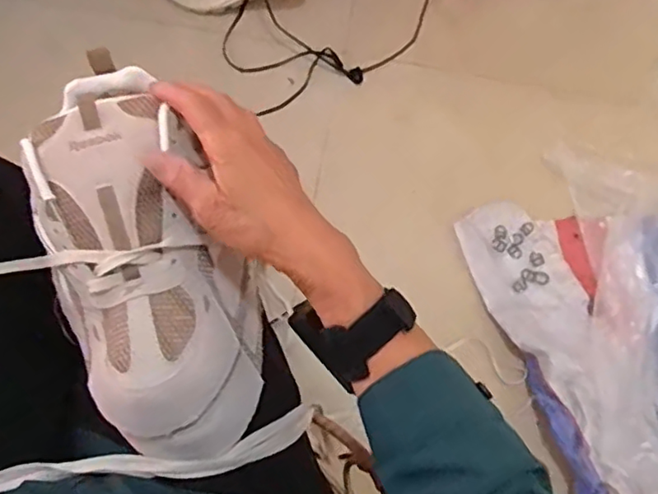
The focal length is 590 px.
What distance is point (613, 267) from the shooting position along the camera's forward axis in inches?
33.38

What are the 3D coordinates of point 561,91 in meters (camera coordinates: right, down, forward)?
(0.384, -0.257, 0.981)

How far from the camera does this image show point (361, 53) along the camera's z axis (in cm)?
97.8

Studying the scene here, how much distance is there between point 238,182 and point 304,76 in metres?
0.668

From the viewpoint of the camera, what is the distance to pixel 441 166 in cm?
93.0

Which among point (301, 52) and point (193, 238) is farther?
point (301, 52)

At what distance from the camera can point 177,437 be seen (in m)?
0.386

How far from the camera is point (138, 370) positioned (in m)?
0.365

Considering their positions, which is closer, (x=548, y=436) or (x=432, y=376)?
(x=432, y=376)

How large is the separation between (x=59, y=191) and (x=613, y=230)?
77.8cm

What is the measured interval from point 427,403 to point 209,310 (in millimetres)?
153

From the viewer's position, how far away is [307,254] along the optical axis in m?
0.352

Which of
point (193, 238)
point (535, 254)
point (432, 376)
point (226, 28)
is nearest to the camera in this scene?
point (432, 376)

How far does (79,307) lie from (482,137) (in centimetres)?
71.2

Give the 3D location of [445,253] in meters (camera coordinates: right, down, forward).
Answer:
(0.176, 0.009, 0.900)

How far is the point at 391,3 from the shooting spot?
3.282 feet

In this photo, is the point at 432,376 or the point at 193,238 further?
the point at 193,238

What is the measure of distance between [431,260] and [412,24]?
0.402 metres

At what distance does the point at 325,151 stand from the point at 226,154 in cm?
59.7

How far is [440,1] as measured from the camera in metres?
1.001

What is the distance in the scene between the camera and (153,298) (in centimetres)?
38.5

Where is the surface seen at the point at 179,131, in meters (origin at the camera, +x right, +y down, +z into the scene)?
(-0.099, -0.077, 0.392)

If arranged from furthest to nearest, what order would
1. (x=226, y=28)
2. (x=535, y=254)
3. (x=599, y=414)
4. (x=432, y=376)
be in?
1. (x=226, y=28)
2. (x=535, y=254)
3. (x=599, y=414)
4. (x=432, y=376)
